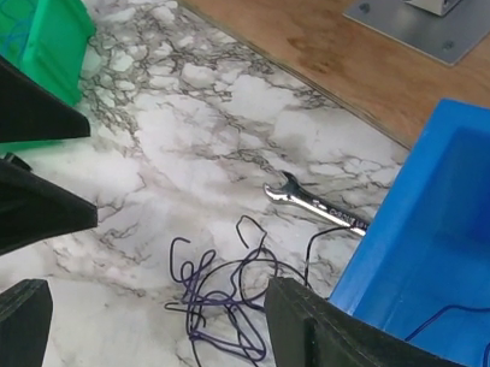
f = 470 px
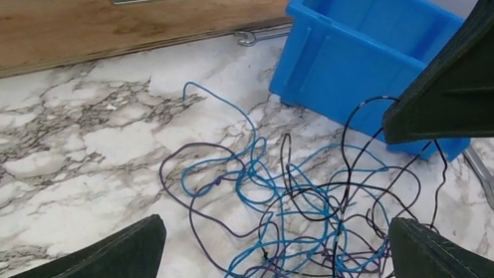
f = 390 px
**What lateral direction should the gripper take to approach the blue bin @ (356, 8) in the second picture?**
right

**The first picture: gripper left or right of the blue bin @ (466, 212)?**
left

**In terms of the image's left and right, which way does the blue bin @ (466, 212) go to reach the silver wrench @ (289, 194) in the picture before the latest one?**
left

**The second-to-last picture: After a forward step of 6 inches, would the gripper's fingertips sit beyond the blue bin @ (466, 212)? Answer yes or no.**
yes

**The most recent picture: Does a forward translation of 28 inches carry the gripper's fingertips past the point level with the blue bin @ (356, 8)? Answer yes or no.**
yes

